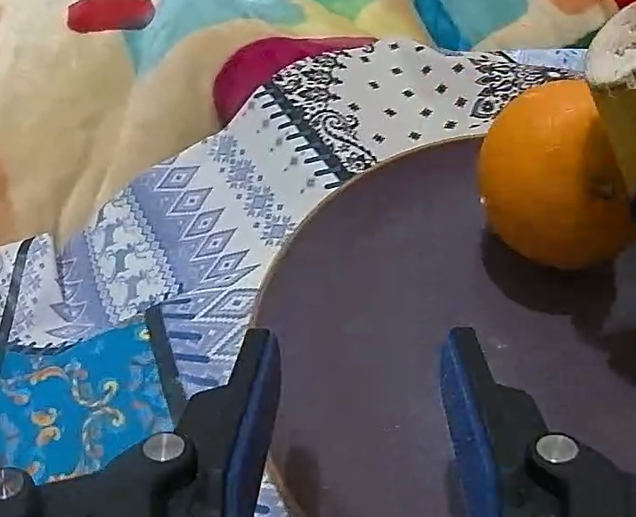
What's the length of the vector from the dark plate at (379, 345) to the patterned bedcover at (5, 416), in inches? Return JSON. Answer: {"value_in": 5.7}
Of pixel (603, 20) and the dark plate at (379, 345), is the latter farther from the camera? Return JSON. Answer: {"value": false}
Looking at this photo, is pixel (53, 197) farther from the camera than pixel (67, 379)? Return JSON. Answer: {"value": true}
What's the camera depth reading for the patterned bedcover at (5, 416), in inches? Return JSON. Answer: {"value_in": 7.2}
Give the depth of pixel (377, 183) relative to the camera. Answer in inches. Return JSON. Answer: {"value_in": 8.4}
Could you work out the distance between pixel (377, 183) and pixel (242, 405), in inches? Return JSON. Answer: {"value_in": 5.5}
